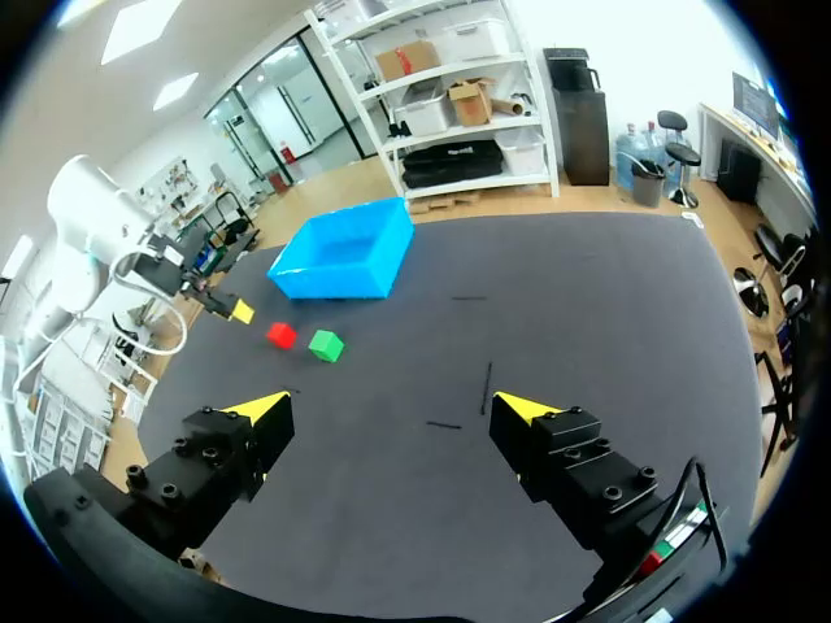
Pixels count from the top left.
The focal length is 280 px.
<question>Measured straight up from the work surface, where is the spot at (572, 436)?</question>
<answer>18.1 cm</answer>
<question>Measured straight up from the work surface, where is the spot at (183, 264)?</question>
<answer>20.9 cm</answer>
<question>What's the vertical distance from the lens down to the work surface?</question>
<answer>26.7 cm</answer>
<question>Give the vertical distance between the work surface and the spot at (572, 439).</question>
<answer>18.0 cm</answer>
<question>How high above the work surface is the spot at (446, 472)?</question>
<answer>0.0 cm</answer>
